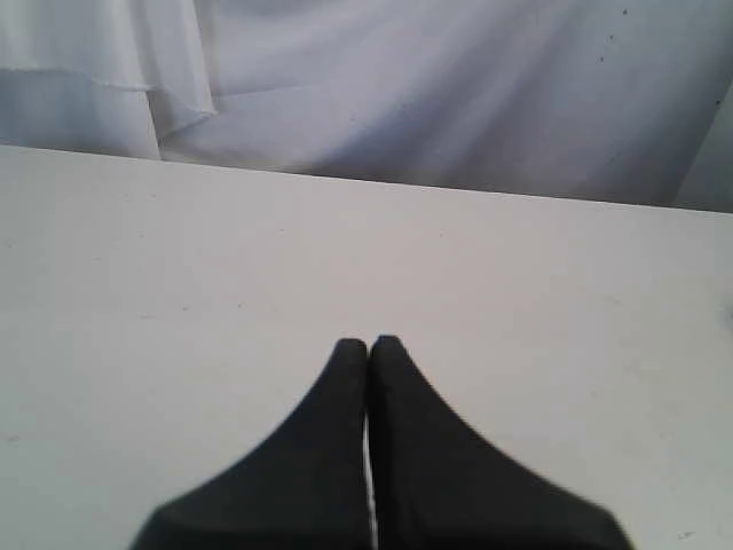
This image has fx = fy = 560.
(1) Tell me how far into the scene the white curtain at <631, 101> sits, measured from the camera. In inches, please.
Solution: Roughly 33.1 inches.
